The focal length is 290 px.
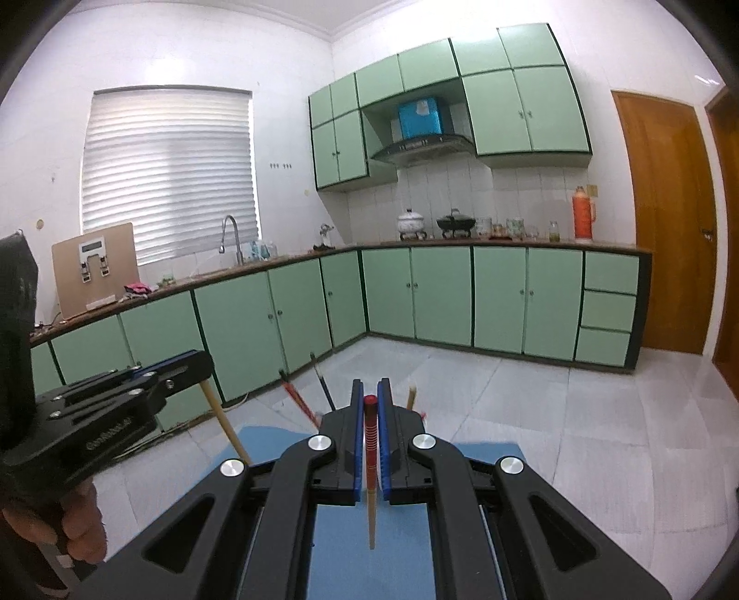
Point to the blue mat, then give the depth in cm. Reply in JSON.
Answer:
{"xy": [259, 443], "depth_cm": 51.0}

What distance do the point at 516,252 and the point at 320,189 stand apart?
183.7 centimetres

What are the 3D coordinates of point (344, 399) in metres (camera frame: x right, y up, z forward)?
(-0.138, -0.474, 1.530)

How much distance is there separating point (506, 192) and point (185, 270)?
2420 mm

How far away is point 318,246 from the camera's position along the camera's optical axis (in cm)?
211.3

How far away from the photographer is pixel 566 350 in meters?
1.443

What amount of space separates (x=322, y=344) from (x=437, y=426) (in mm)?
1070

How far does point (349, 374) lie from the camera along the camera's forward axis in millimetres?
1816

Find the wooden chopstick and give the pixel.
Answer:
(227,425)

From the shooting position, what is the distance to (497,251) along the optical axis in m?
1.573

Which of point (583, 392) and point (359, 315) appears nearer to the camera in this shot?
point (583, 392)

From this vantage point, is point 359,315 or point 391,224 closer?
point 359,315

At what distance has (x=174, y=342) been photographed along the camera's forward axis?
1196 mm

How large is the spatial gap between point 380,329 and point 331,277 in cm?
62.8

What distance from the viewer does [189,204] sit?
5.216 feet

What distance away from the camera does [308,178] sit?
2381 mm

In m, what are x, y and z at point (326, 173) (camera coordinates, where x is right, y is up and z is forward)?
(-0.394, 1.280, 2.340)

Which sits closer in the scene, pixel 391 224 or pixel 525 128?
pixel 525 128

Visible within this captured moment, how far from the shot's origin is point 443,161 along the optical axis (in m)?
2.096
